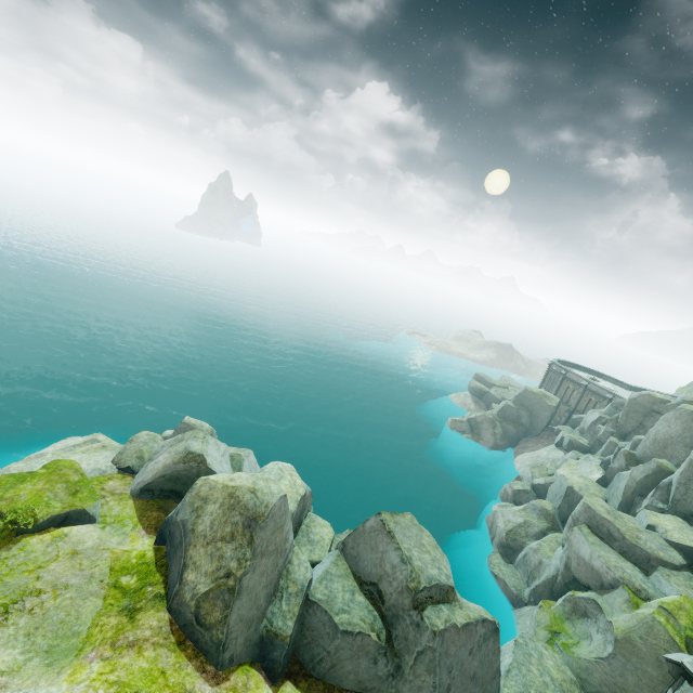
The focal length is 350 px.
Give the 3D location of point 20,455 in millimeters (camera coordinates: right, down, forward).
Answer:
(-23849, 7950, 25312)

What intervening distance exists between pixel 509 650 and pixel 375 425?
4453 centimetres

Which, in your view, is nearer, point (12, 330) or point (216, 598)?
point (216, 598)

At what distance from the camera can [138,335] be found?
69.2 meters

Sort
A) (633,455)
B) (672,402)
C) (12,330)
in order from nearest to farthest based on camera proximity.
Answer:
1. (633,455)
2. (672,402)
3. (12,330)

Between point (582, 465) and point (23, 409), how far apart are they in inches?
2265

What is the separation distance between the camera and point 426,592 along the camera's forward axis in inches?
534

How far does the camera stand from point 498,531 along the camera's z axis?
27906 mm

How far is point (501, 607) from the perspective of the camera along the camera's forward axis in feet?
77.9

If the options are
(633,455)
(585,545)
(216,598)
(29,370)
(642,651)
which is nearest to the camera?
(216,598)

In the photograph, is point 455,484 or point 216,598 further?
point 455,484

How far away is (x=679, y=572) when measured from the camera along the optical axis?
61.4 feet

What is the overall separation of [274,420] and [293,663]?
36.2 meters

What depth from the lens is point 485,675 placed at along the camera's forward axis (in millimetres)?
13805

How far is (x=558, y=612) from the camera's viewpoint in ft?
63.1

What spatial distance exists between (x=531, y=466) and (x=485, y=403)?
50.4 feet

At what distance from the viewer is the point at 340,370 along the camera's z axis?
71.0m

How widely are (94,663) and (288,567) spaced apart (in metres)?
6.22

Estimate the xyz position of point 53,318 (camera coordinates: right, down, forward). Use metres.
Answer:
(-52.38, -4.94, 61.97)

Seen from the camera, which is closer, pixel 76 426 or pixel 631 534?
pixel 631 534

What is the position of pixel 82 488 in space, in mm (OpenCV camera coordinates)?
(-10962, 5920, 14406)

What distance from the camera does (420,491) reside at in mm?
46188

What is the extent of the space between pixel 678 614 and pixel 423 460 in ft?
104
